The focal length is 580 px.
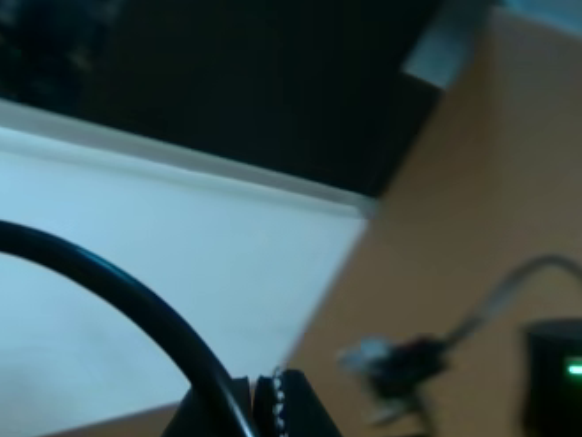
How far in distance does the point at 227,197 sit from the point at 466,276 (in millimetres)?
449

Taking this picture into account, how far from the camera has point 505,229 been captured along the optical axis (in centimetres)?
93.3

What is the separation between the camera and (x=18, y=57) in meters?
0.603

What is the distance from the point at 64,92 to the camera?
657mm

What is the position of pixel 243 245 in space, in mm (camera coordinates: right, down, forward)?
(-66, 36, 789)

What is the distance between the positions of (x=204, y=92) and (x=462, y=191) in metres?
0.464

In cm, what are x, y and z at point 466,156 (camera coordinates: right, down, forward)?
(29.4, -10.5, 98.6)

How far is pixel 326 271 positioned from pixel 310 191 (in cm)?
21.8

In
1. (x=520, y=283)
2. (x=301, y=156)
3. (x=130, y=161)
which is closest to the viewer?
(x=130, y=161)

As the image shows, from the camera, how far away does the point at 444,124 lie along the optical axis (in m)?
1.017

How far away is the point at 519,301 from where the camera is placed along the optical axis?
2.961 feet

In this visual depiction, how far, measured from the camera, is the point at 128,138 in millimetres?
582

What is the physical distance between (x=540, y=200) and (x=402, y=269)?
244 millimetres

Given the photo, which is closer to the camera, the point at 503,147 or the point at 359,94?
the point at 503,147

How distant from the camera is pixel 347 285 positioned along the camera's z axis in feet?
3.430

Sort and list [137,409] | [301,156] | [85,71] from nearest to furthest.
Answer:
1. [85,71]
2. [137,409]
3. [301,156]

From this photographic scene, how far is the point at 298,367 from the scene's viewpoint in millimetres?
1076

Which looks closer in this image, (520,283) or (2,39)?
(2,39)

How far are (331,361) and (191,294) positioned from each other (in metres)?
0.381

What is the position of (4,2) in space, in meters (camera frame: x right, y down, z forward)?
(-0.298, -0.225, 0.569)

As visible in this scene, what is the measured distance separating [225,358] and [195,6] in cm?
53.3

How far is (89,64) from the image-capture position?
2.173ft

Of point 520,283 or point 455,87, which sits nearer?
point 520,283
